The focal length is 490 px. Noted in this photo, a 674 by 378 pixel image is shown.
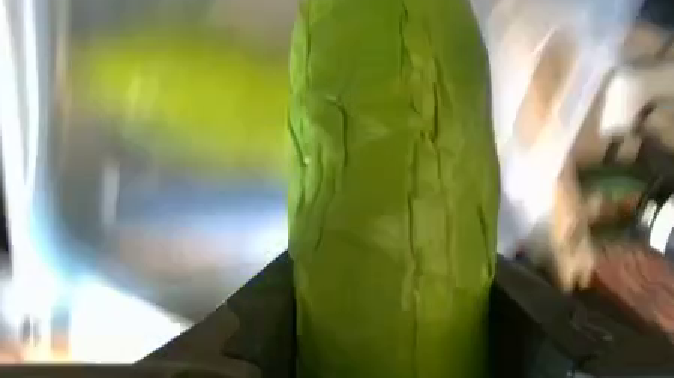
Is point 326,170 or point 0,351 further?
point 0,351

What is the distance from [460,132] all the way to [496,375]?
0.040 metres

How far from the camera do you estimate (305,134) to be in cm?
7.9

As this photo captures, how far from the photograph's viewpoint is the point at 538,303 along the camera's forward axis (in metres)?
0.074

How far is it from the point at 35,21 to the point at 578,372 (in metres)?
0.199

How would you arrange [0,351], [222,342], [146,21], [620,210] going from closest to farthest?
[222,342] < [146,21] < [0,351] < [620,210]

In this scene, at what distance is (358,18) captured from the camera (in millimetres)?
79

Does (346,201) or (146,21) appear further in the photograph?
(146,21)

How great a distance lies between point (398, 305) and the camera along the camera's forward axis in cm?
7.1

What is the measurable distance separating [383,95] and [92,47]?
0.517 ft

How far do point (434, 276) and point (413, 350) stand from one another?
0.011 m

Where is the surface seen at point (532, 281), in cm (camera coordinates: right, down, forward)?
(3.3, 1.6, 8.3)

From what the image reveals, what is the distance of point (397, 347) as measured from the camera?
0.231 feet

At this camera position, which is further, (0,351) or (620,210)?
(620,210)

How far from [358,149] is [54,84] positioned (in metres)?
0.164

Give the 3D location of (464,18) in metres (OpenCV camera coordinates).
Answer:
(0.022, -0.030, 0.084)

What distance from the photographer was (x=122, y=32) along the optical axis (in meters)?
0.191

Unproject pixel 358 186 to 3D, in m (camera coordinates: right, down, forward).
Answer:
(0.003, 0.000, 0.075)

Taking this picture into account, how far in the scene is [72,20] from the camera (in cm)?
18.4

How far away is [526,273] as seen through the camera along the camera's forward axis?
87mm

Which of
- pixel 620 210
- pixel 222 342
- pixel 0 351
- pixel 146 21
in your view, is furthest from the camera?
pixel 620 210

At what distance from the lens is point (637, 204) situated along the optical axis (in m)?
0.398

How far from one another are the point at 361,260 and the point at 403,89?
1.08 inches
